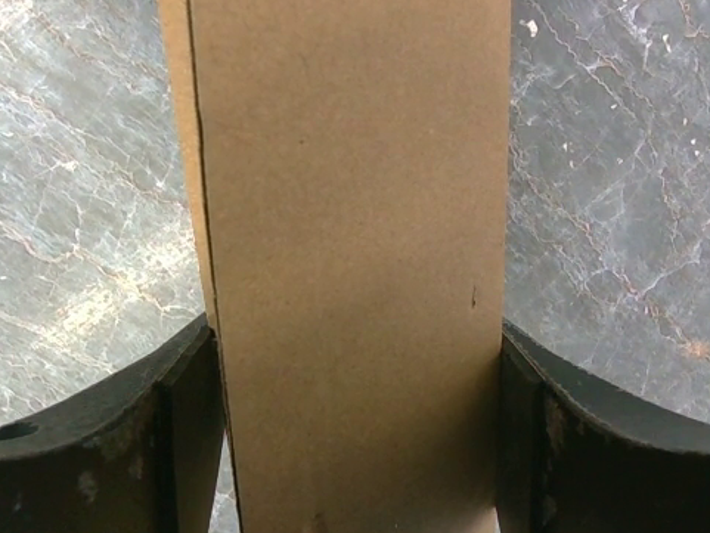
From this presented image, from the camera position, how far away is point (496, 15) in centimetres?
8.4

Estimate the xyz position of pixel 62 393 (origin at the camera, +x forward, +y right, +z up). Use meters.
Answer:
(0.308, -0.155, -0.067)

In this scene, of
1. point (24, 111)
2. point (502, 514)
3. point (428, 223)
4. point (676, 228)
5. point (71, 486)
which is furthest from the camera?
point (676, 228)

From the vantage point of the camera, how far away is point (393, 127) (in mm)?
79

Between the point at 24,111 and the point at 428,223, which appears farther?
the point at 24,111

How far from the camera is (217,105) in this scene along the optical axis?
0.221 feet

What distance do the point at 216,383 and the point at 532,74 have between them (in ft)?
0.779

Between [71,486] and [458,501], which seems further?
[458,501]

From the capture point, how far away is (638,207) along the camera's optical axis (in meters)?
0.325

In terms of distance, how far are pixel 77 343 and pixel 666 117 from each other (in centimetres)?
33.7

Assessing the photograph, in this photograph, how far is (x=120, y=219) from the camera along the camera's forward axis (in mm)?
282

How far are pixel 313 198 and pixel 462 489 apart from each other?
0.062 m

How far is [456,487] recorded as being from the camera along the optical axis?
104 mm

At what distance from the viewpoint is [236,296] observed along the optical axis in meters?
0.074

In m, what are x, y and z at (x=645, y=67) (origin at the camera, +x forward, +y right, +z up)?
(0.298, 0.154, 0.105)

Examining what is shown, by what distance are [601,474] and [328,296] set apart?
0.136 feet

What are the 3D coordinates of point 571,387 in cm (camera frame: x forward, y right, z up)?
(9.2, 3.5, -1.9)

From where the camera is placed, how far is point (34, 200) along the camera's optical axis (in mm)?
273

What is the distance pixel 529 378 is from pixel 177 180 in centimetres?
22.3

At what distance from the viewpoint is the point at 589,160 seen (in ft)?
1.020

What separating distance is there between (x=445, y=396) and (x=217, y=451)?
0.195 feet

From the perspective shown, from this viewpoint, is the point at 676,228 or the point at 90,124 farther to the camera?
the point at 676,228

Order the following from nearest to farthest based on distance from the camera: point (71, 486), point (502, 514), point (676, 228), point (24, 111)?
point (71, 486)
point (502, 514)
point (24, 111)
point (676, 228)
